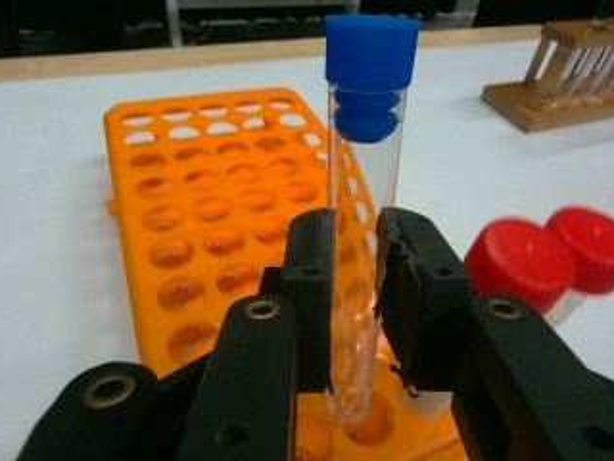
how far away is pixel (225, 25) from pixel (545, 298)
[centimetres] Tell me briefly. The distance is about 229 centimeters.
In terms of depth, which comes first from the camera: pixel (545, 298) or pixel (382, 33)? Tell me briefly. Pixel (382, 33) is closer.
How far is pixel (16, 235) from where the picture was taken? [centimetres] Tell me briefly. It's about 24 centimeters away.
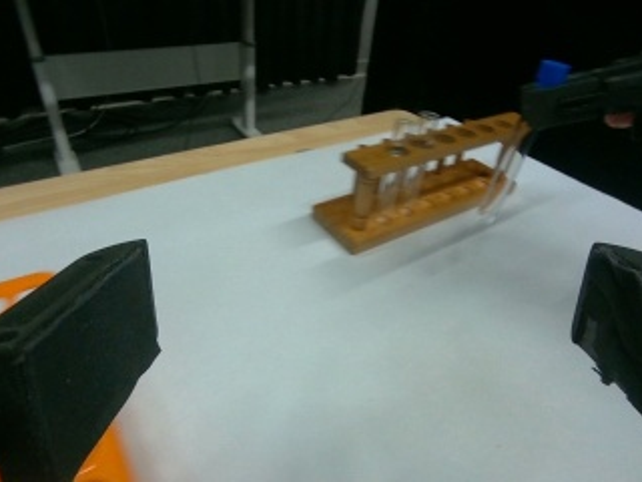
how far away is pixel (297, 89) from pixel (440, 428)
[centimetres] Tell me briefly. The distance is about 250 centimeters.
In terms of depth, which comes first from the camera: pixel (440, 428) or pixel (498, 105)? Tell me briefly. Pixel (440, 428) is closer.
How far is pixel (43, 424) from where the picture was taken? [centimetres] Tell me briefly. It's about 6 centimeters away.
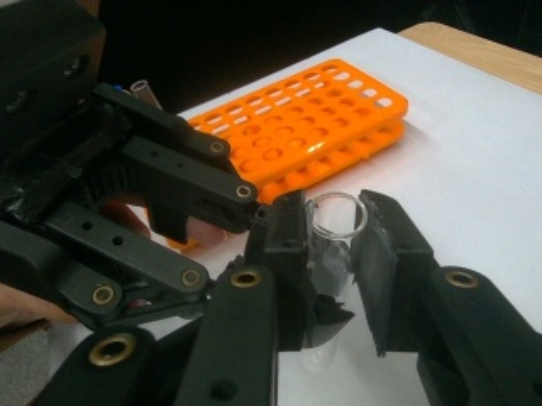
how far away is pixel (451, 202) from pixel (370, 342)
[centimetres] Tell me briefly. The distance is about 14 centimeters.
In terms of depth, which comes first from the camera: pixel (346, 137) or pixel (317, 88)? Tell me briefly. Pixel (346, 137) is closer.
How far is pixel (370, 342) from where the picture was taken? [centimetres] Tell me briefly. It's about 23 centimeters away.
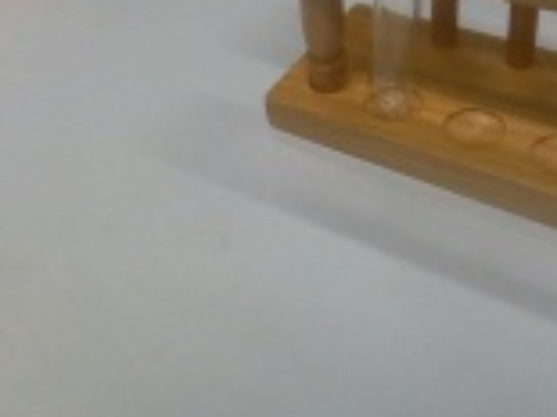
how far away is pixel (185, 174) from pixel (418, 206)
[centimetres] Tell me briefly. The distance is about 8 centimeters.
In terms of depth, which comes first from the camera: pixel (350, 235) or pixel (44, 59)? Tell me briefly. Pixel (350, 235) is closer.
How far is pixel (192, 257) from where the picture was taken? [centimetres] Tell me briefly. It's about 25 centimeters away.
